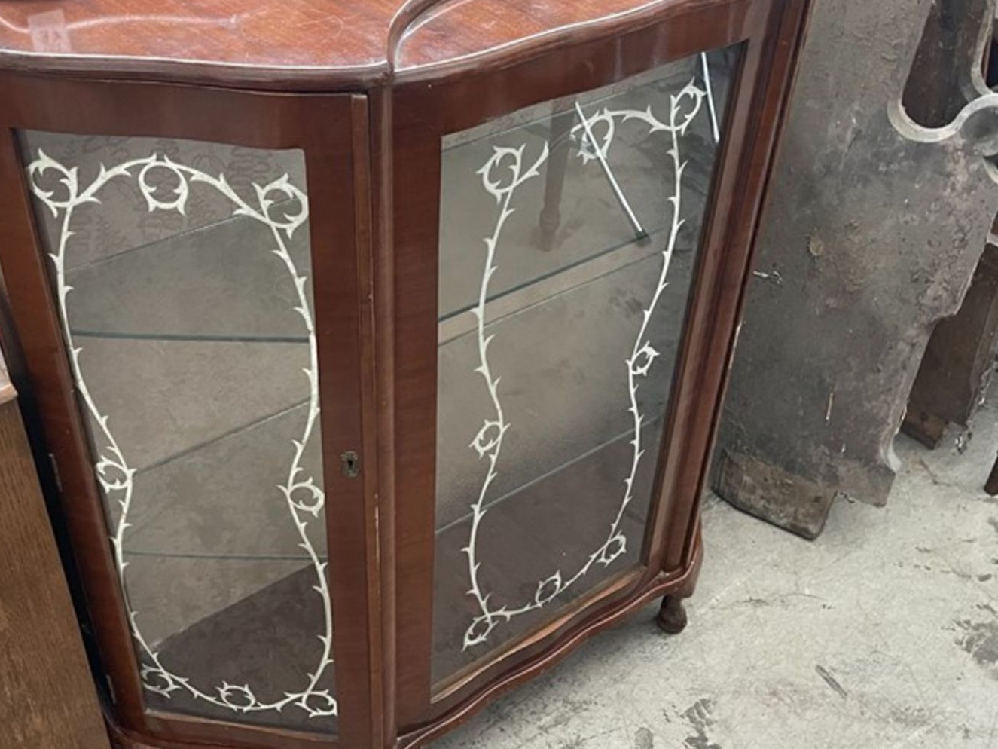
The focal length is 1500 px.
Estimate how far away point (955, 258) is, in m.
2.138
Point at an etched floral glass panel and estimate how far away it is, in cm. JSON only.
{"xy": [563, 342], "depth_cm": 186.7}
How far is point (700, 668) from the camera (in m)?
2.310
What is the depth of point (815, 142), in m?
2.183
